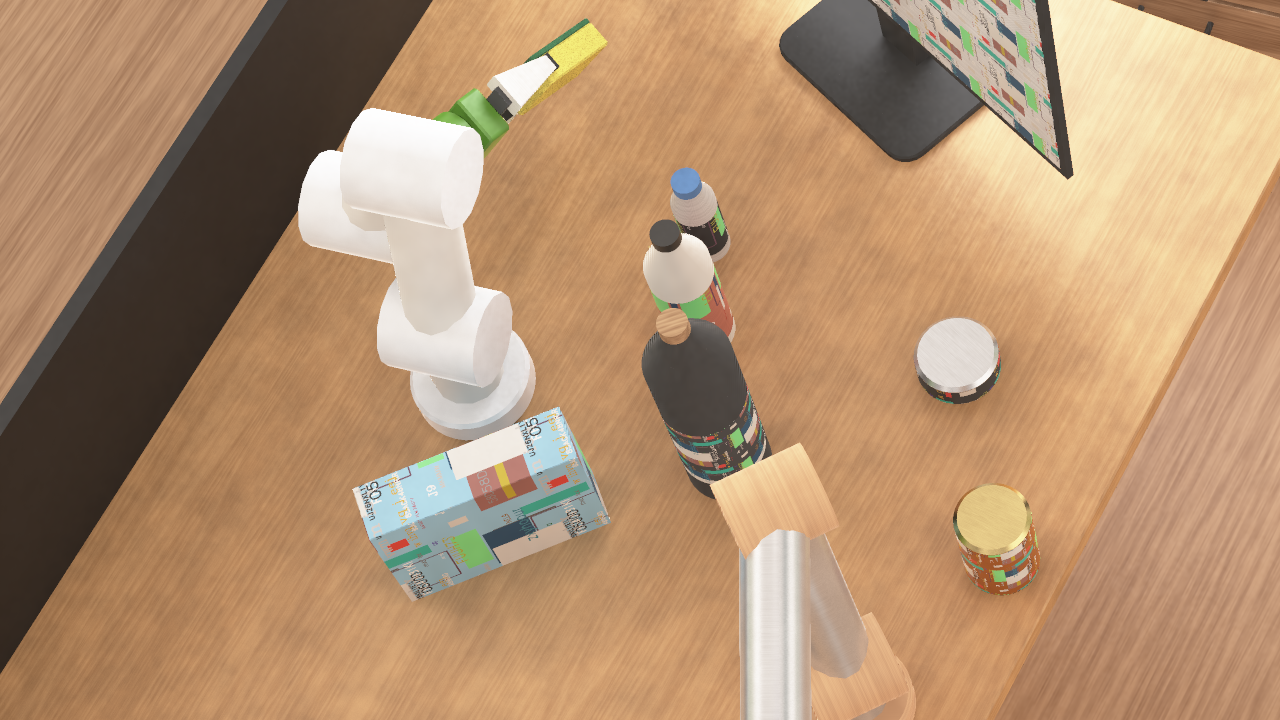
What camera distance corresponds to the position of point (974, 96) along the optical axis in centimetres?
324.0

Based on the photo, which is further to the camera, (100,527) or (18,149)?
(18,149)

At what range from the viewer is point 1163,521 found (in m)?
3.844

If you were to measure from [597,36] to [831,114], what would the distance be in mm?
266

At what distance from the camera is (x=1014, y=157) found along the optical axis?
10.531 ft

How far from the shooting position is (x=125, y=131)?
441.4 centimetres

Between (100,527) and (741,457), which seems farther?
(100,527)

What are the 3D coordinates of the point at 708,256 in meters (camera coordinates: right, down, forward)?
(0.068, -0.102, 3.057)

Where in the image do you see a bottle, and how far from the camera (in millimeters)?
(703, 399), 2899 millimeters

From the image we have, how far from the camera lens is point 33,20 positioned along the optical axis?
453.3 cm

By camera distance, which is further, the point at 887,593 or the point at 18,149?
the point at 18,149

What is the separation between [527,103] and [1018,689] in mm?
1070

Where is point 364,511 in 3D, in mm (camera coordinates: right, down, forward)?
(-266, 146, 2994)

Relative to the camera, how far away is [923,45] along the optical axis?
3166mm

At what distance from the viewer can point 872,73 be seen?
3.276 m

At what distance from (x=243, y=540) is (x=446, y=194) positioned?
50.7 centimetres

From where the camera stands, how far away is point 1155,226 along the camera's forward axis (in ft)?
10.311

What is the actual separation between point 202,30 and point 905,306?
5.389 ft
